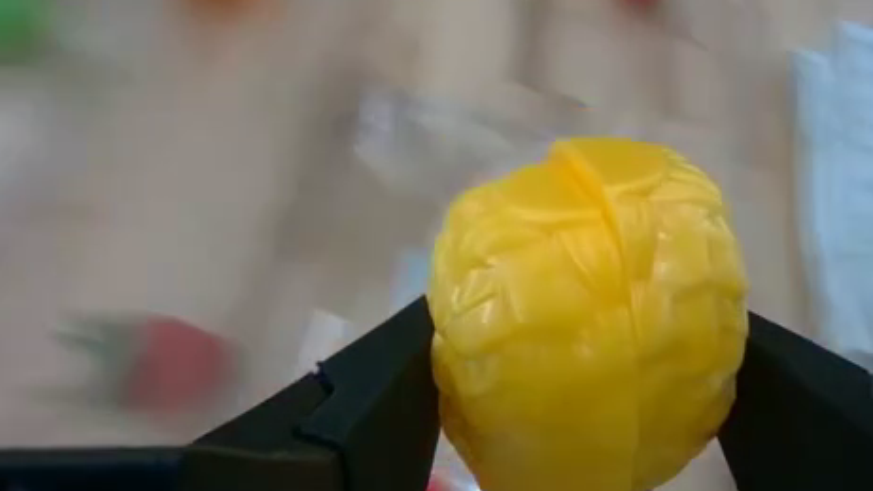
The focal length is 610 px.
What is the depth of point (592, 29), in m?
0.37
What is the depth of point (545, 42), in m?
0.35
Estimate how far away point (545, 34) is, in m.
0.36
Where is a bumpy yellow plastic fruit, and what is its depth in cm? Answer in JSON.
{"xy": [588, 318], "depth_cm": 7.4}
